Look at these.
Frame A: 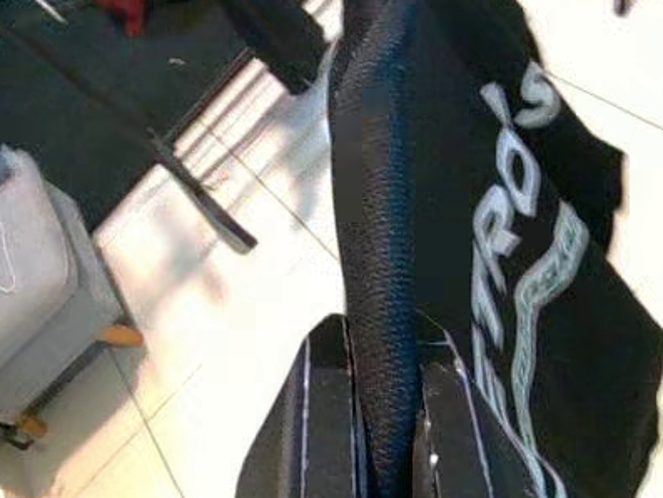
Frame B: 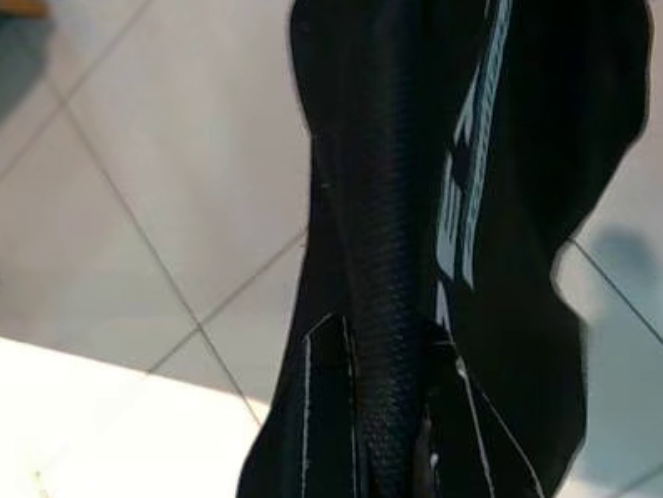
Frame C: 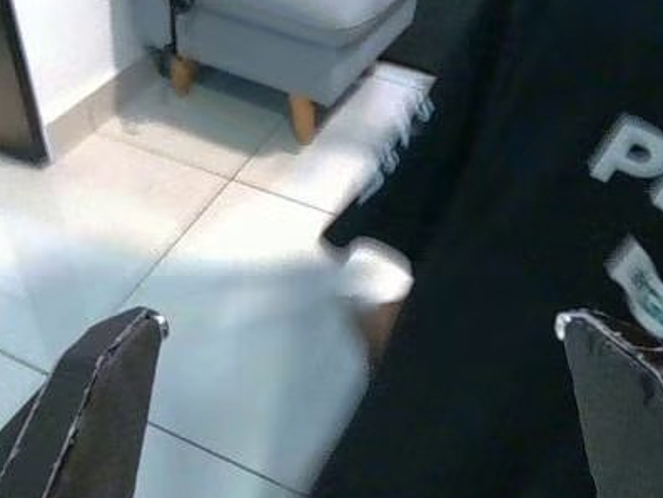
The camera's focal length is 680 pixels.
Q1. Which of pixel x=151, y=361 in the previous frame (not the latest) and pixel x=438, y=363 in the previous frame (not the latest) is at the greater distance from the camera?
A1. That's pixel x=151, y=361 in the previous frame (not the latest).

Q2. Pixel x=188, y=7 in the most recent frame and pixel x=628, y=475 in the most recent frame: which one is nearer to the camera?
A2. Looks like pixel x=628, y=475 in the most recent frame.

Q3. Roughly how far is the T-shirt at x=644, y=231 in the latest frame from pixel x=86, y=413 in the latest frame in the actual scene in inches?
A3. Around 12.4in, point to point.

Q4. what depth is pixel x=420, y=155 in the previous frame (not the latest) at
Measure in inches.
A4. Around 3.4in.

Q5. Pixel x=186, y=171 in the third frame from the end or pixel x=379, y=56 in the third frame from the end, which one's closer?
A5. That's pixel x=379, y=56 in the third frame from the end.

